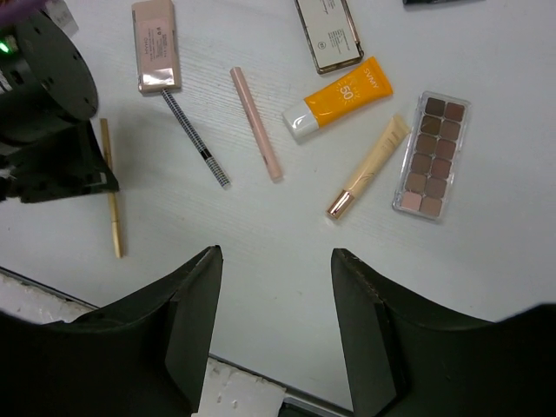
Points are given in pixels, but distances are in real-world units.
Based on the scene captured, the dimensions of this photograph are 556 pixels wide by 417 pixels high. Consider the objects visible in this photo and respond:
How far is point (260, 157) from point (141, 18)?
20.7 centimetres

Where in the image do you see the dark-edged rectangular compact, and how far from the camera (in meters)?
[328, 34], 0.363 meters

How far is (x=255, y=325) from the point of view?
355 mm

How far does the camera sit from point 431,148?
0.35 metres

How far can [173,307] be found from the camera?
85 mm

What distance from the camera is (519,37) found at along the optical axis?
362 millimetres

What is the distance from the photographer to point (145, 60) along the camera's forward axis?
374 mm

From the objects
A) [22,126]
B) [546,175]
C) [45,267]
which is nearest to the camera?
[22,126]

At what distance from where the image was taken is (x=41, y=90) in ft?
0.62

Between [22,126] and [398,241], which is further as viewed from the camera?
[398,241]

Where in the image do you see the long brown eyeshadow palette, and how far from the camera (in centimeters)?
[429,155], 35.3 centimeters

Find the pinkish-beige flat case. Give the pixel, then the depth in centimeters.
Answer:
(156, 46), 37.5 centimeters

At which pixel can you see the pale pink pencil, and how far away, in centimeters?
[255, 123], 36.2 centimeters

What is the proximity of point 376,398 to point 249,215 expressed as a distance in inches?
11.48

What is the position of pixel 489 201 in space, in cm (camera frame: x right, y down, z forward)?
(22.2, -0.6, 35.1)

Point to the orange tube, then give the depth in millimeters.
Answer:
(343, 97), 351 millimeters

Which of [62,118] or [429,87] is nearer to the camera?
[62,118]

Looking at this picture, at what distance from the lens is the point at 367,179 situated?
0.34 m

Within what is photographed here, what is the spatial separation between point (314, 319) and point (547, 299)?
236mm

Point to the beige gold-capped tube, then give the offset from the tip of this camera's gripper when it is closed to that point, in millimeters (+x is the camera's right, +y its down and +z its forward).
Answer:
(368, 167), offset (95, -61, 197)

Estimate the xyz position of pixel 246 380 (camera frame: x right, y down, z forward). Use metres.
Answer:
(-0.029, 0.179, 0.350)

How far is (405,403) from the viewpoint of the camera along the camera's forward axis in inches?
2.61

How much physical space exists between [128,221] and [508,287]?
0.40 metres
